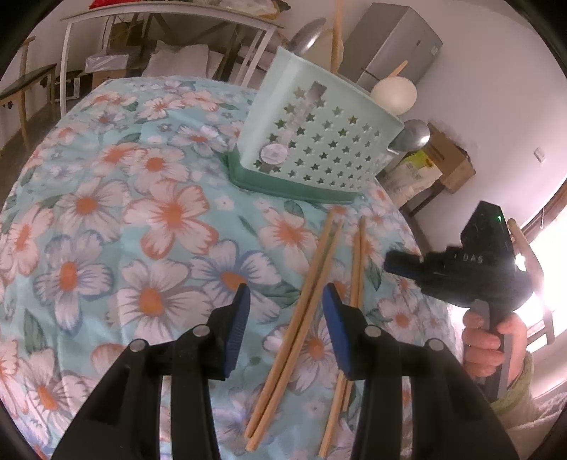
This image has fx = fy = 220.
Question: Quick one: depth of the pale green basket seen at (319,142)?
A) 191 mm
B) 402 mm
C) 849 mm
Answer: A) 191 mm

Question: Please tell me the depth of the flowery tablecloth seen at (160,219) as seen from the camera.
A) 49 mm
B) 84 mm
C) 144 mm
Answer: C) 144 mm

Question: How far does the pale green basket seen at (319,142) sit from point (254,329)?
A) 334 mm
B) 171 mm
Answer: B) 171 mm

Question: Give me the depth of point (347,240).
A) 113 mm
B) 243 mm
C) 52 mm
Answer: B) 243 mm

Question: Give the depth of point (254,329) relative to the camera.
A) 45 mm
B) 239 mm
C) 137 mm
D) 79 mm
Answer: C) 137 mm

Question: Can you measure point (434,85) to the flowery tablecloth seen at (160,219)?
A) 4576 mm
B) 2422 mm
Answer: B) 2422 mm

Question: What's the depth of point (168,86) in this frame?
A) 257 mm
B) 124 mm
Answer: A) 257 mm

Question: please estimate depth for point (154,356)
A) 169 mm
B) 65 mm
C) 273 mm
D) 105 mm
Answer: B) 65 mm

